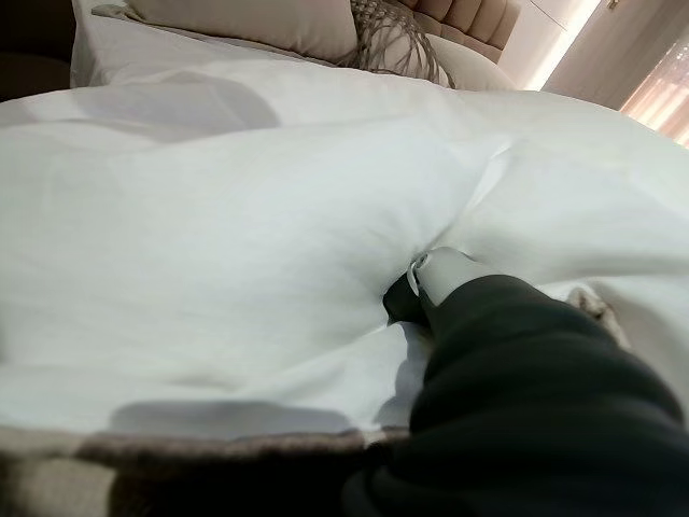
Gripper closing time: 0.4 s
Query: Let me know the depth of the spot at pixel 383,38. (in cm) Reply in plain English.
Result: Roughly 92.5 cm.
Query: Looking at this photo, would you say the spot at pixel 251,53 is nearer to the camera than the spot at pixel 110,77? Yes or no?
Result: No
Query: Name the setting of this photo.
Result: A bed in a bedroom
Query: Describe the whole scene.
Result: A dark gripper arm with a grey tip is pressing into or pinching white bedding. Behind it are a plain beige pillow and a patterned one near a padded headboard. Light comes in at the upper right, and a brownish textile runs along the bottom edge.
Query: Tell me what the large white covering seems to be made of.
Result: It seems to be made of soft woven fabric.
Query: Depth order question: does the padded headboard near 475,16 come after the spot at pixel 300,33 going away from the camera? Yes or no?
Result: Yes
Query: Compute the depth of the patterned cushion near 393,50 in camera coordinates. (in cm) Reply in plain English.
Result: 93.5 cm.
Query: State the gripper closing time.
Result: The gripper closing time is 0.4 s.
